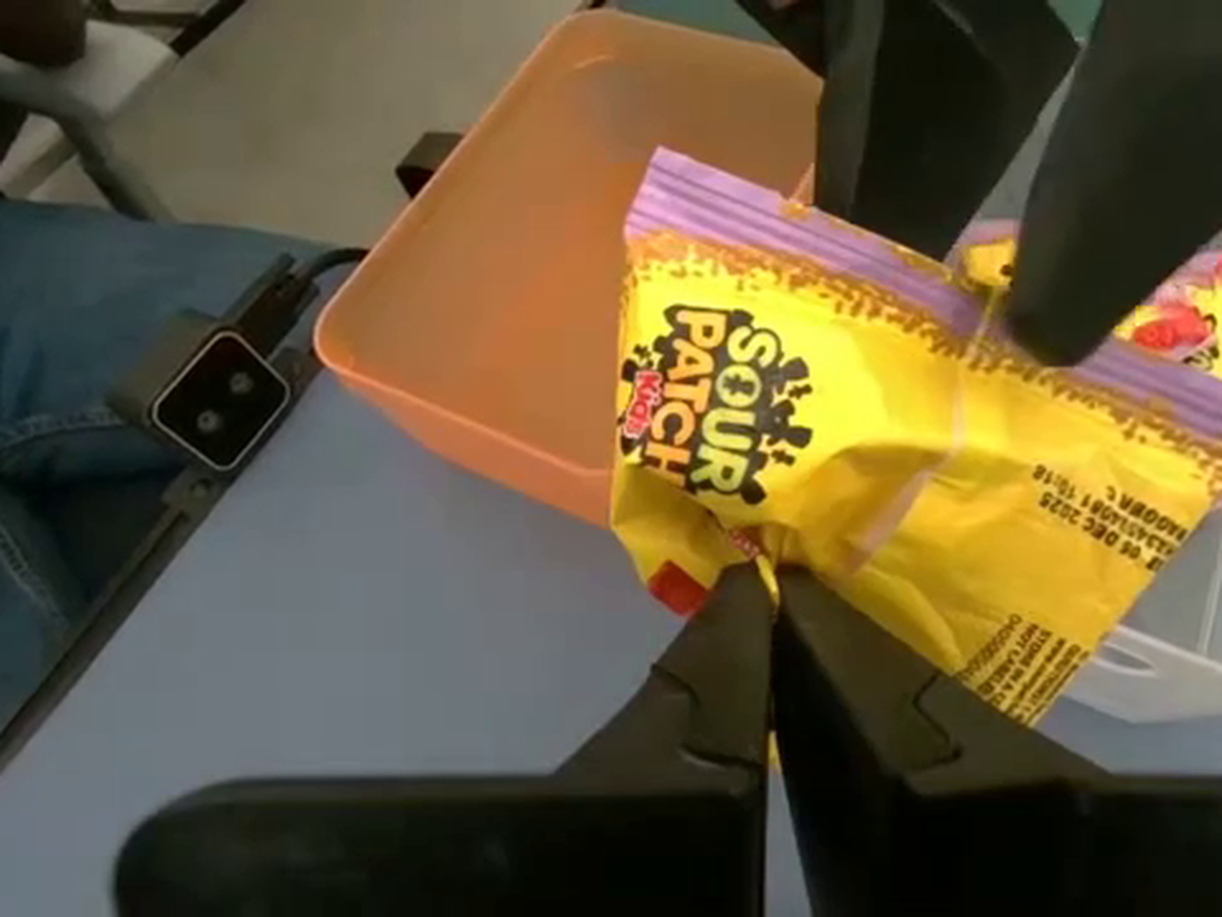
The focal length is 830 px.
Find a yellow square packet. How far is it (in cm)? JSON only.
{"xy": [854, 444], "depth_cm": 9.2}
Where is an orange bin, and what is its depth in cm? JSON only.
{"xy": [469, 322], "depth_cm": 33.3}
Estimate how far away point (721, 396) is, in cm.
9.5
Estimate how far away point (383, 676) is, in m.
0.280
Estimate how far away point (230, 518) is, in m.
0.316
